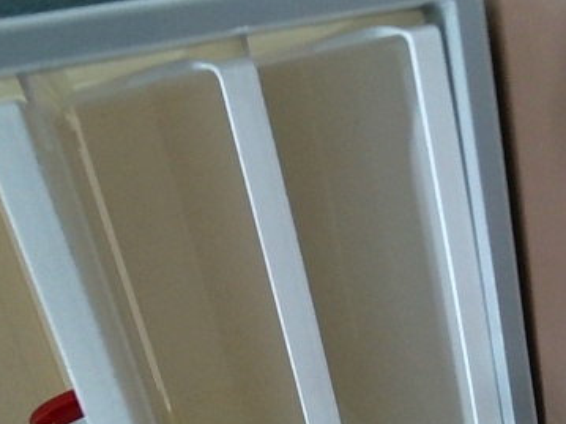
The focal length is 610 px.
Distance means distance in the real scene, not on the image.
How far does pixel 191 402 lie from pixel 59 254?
40.5 cm

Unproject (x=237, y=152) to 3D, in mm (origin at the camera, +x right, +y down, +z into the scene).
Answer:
(-13, -18, 194)

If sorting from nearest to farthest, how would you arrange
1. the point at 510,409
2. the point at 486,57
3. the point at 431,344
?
the point at 486,57
the point at 510,409
the point at 431,344

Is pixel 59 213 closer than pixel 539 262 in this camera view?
Yes

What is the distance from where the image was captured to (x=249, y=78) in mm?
193

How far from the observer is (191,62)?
0.614ft

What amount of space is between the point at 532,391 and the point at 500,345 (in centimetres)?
2.8

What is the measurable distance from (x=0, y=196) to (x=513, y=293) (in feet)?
0.571

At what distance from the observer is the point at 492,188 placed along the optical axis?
216 mm

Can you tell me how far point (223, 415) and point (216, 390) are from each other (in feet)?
0.144

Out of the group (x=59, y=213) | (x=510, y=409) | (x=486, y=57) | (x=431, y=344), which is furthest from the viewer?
(x=431, y=344)

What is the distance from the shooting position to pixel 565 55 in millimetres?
180

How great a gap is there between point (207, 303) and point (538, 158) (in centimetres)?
39.6

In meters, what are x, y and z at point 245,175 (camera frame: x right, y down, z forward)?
(-0.011, -0.011, 0.196)

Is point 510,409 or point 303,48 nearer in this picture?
point 303,48

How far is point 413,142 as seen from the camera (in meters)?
0.227

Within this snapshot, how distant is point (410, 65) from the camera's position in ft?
0.701

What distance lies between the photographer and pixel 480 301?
22.8 centimetres

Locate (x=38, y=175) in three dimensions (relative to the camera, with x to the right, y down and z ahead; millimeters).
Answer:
(-66, -9, 179)

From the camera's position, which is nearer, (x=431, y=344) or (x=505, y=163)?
(x=505, y=163)

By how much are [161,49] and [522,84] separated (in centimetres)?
11.7

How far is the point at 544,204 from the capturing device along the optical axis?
20.5cm

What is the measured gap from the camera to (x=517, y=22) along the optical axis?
0.198 meters
